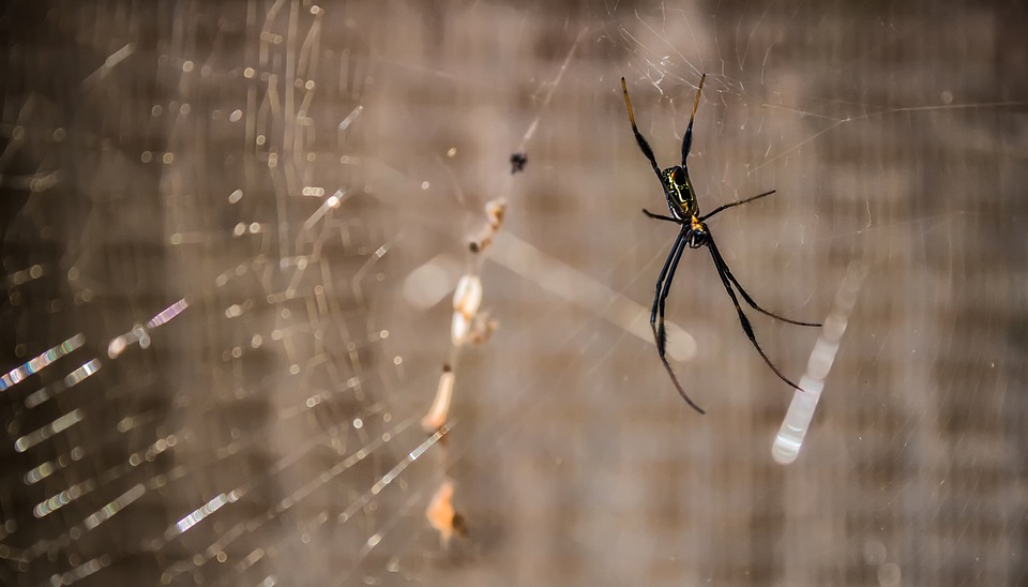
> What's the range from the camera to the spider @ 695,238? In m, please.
0.21 m.
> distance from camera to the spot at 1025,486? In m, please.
0.25 m.
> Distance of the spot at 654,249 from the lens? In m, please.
0.23 m.
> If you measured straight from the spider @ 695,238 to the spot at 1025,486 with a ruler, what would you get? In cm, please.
16 cm.
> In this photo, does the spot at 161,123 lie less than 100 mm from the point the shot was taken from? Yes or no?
No.
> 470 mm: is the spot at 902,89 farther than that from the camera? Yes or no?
No.
